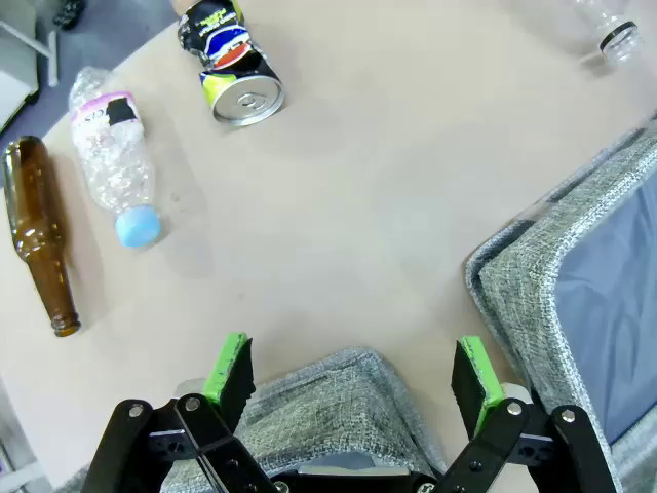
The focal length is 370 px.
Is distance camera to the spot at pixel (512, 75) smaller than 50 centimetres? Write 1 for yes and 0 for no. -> 1
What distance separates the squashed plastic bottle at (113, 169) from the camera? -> 25.6 centimetres
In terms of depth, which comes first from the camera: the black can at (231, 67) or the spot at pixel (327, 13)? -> the black can at (231, 67)
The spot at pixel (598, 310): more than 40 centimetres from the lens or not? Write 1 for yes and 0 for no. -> 0
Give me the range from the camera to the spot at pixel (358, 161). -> 24.8 centimetres
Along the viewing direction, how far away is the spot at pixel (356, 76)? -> 25.3 centimetres
